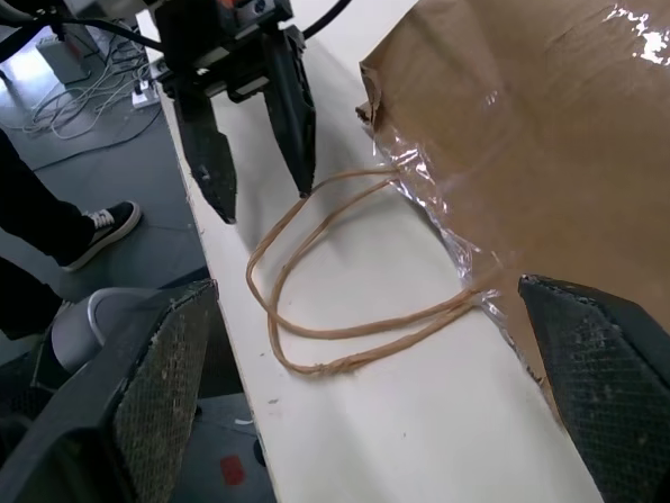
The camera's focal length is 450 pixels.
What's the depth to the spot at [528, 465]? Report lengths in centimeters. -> 16.6 centimeters.
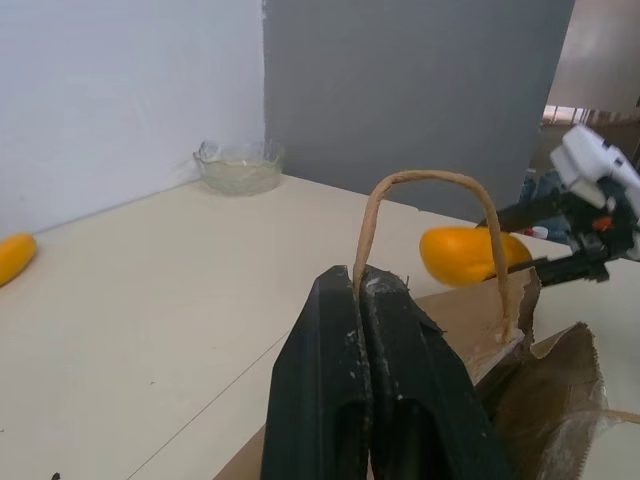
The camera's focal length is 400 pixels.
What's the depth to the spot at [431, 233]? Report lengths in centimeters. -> 31.1 centimeters.
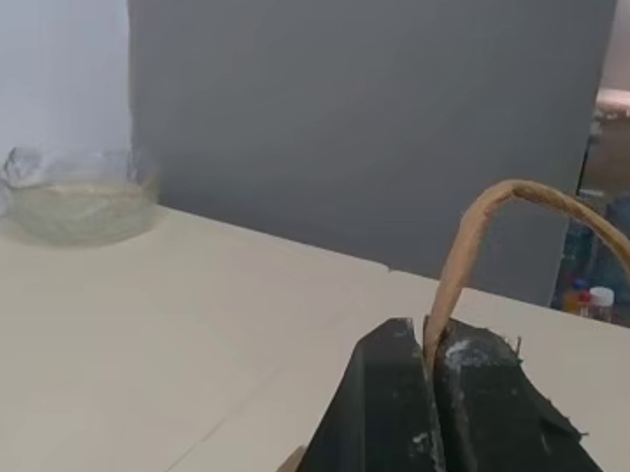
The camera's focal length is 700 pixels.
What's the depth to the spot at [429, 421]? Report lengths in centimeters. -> 6.7 centimeters.
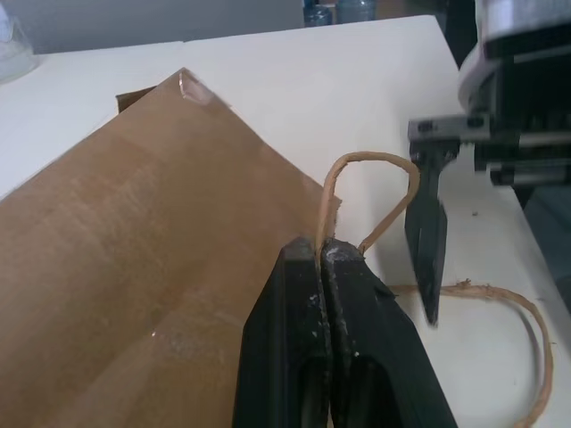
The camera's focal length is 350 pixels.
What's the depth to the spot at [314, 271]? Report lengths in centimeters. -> 7.5 centimeters.
